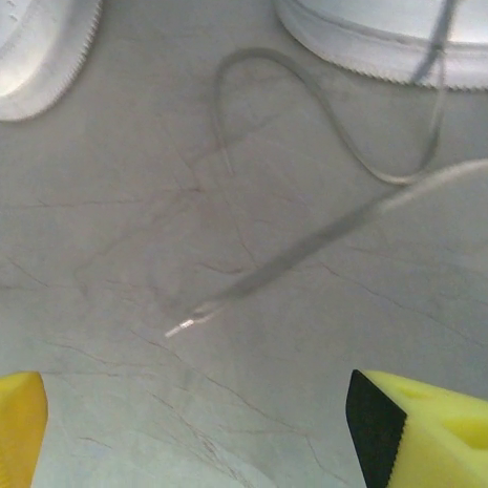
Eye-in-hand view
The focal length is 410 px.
Relative to the jaws, the side-to-side position of the shoe at <17, 41> is 104 millimeters to the left.
Moving straight along its axis, the tool tip reaches the level of the shoe at <17, 41> after 198 millimeters.
In the wrist camera frame, the gripper points at the shoe at <17, 41> by going up.
